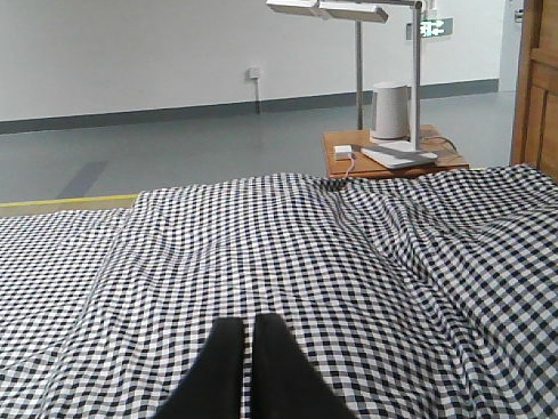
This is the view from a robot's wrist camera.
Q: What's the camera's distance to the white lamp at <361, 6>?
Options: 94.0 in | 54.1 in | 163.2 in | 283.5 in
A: 54.1 in
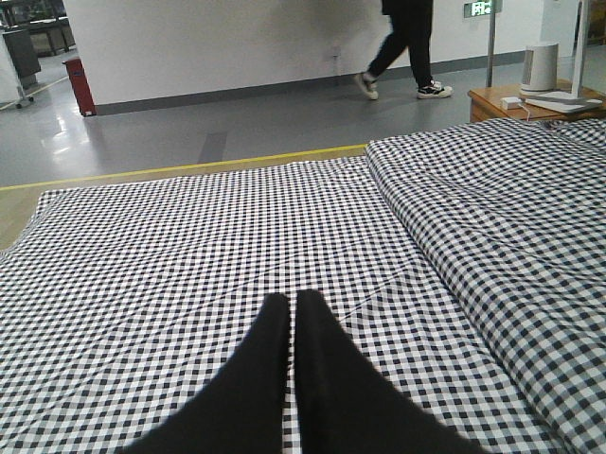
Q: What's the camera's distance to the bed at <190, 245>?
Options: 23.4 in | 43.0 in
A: 43.0 in
